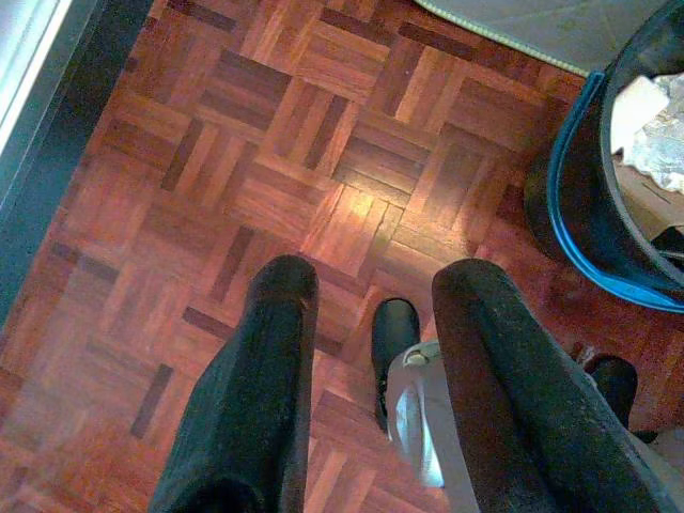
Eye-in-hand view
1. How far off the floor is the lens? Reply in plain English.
The camera is at 25.7 inches.
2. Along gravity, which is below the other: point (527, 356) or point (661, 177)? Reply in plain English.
Point (661, 177) is lower.
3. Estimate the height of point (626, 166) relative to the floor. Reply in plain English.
It's 7.3 inches up.
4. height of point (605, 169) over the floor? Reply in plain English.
Its height is 11.1 inches.
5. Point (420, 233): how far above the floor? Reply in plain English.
It's 0.0 inches up.
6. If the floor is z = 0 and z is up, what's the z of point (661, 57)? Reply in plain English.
It's 8.3 inches up.
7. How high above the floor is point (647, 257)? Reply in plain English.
Its height is 11.3 inches.
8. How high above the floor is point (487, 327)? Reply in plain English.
It's 22.7 inches up.
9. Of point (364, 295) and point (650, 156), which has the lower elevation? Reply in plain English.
It's point (364, 295).
